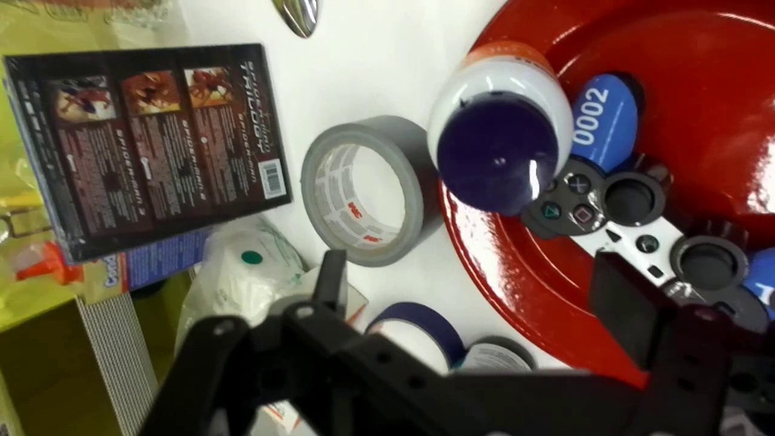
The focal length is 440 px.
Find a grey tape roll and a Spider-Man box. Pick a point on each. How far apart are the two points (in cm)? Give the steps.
Grey tape roll: pixel (375, 243), depth ≈ 32.8 cm
Spider-Man box: pixel (149, 128), depth ≈ 32.9 cm
Difference across the image ≈ 18.8 cm
Depth difference = 32.9 - 32.8 = 0.1 cm
Straight-line distance = √(difference across the image² + depth difference²) = √(18.8² + 0.1²) = 18.8 cm
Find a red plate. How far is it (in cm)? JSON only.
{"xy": [692, 46], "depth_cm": 22.4}
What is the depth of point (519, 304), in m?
0.297
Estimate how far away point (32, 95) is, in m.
0.287
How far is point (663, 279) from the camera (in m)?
0.229
